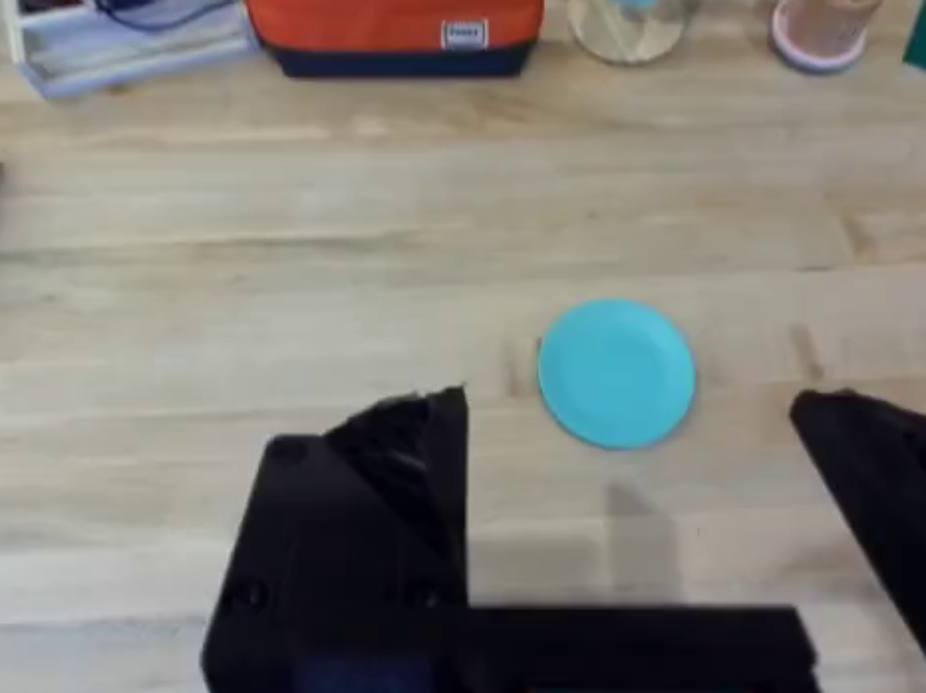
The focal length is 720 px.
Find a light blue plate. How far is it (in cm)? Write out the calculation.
Pixel: (617, 362)
Opposite edges: (539, 374), (694, 374)
Size in the image = 694 - 539 = 155 px
Physical size ≈ 11.4 cm
Distance from the camera = focal length × physical size / size in the image = 720 × 11.4 / 155 = 53.0 cm
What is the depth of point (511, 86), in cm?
61.5
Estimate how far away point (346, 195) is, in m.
0.579
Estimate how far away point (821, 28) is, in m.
0.591
